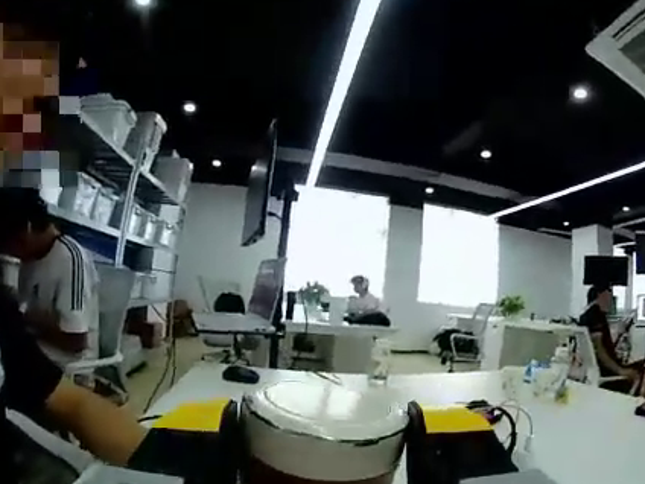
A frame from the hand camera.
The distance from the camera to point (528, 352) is 2.8 metres.
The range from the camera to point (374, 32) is 2.1 metres.
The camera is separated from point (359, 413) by 0.1 metres.
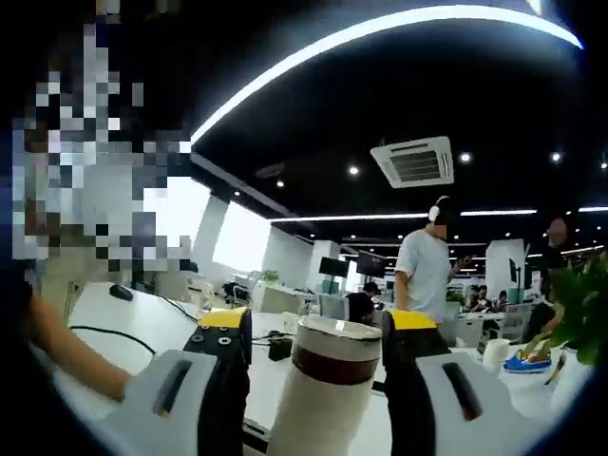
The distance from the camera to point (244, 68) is 1.7 metres.
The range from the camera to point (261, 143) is 3.1 metres.
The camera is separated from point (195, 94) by 2.0 metres.
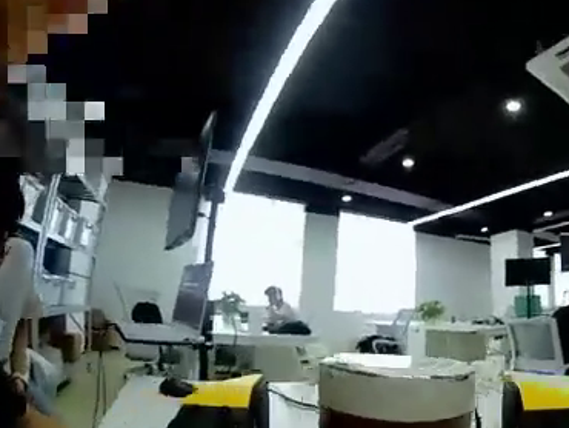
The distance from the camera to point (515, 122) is 2.6 metres.
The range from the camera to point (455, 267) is 5.2 metres.
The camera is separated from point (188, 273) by 1.2 metres.
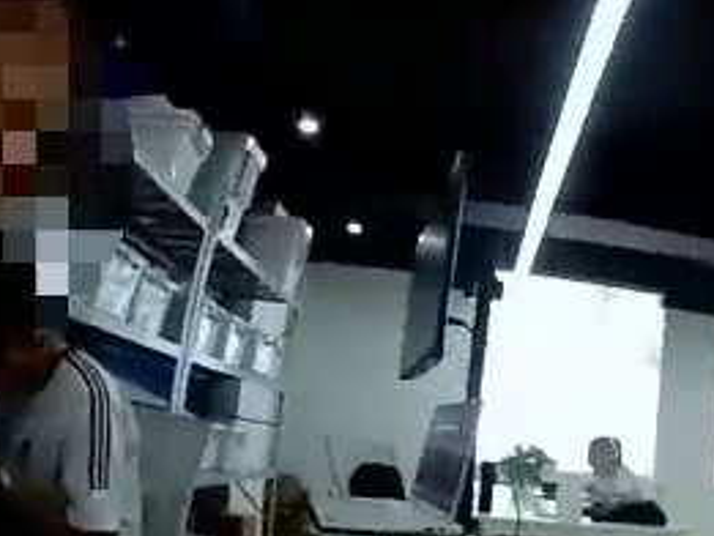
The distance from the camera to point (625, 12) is 2.0 metres.
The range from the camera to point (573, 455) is 4.1 metres.
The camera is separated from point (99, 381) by 1.0 metres.
